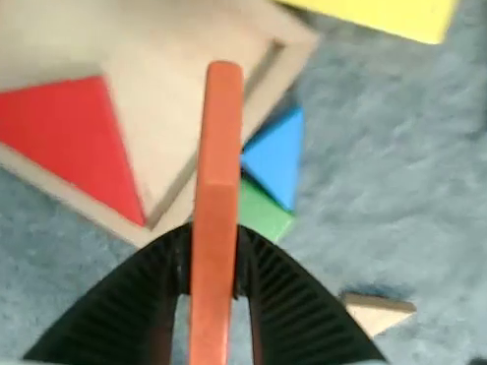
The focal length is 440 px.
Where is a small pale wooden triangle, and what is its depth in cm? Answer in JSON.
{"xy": [376, 314], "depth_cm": 21.2}
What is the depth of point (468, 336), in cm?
22.5
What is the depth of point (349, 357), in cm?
8.0
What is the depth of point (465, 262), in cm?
21.1
